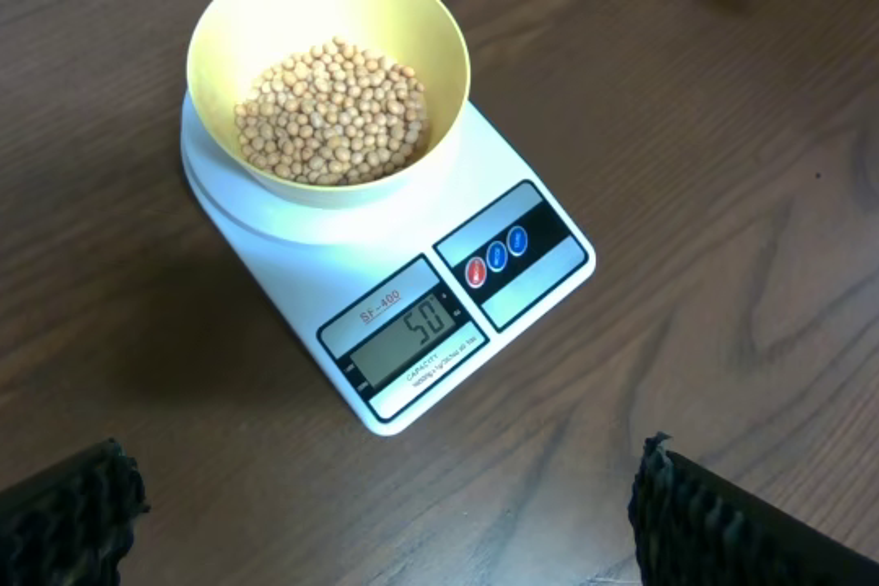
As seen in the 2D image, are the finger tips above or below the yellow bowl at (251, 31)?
Below

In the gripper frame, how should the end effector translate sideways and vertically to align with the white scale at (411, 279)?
Right: 1.0 centimeters and down: 3.7 centimeters

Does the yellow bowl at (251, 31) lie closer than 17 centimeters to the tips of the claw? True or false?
False

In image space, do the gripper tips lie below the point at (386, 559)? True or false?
False

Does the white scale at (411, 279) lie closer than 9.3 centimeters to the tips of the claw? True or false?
False

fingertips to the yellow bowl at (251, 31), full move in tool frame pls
Left: 6.5 centimeters, up: 7.4 centimeters and forward: 20.3 centimeters

